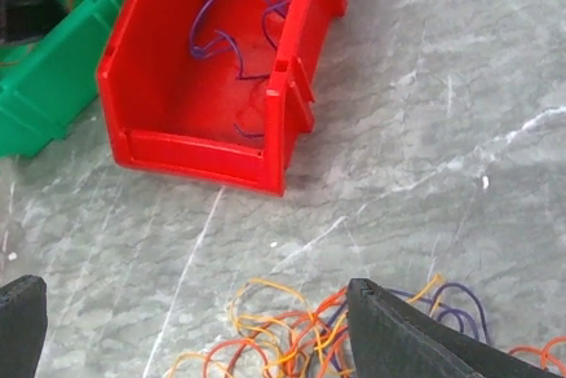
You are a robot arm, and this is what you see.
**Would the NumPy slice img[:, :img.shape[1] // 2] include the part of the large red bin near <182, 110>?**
Yes.

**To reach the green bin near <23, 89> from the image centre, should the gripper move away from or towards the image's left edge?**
Towards.

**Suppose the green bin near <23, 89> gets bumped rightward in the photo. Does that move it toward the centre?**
Yes.

